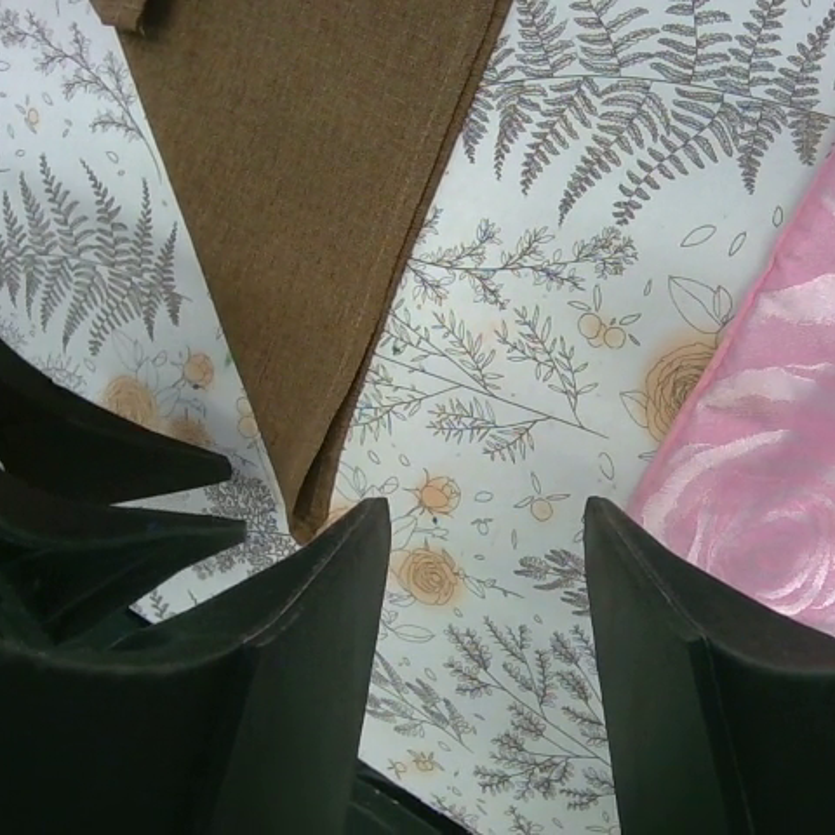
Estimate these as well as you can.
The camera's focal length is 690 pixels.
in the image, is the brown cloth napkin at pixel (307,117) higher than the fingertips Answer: Yes.
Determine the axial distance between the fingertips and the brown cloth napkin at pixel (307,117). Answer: That'd be 0.20 meters.
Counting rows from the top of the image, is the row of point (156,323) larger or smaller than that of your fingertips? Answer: The row number is smaller for point (156,323).
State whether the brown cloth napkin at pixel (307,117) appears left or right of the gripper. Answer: That's left.
